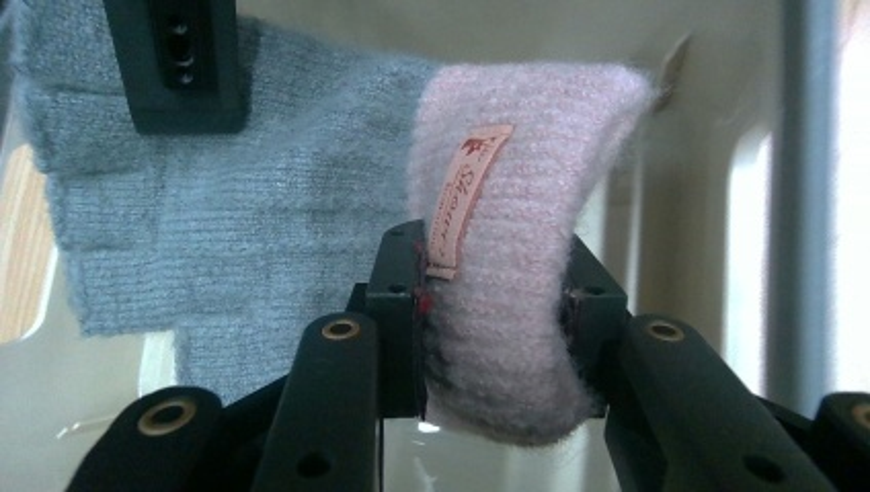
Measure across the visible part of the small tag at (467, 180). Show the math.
Physical span ≈ 3.3 cm
Opposite edges: (430, 275), (490, 125)
Span in the image = √((490 - 430)² + (275 - 125)²) = 162 px
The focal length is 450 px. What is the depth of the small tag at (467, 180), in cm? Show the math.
Distance from the camera = focal length · physical span / span in the image = 450 · 3.3 / 162 = 9.2 cm
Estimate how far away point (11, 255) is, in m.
0.294
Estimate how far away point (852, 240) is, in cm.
14.1
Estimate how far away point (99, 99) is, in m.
0.111
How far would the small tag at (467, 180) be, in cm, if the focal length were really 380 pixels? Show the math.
Distance from the camera = focal length · physical span / span in the image = 380 · 3.3 / 162 = 7.7 cm
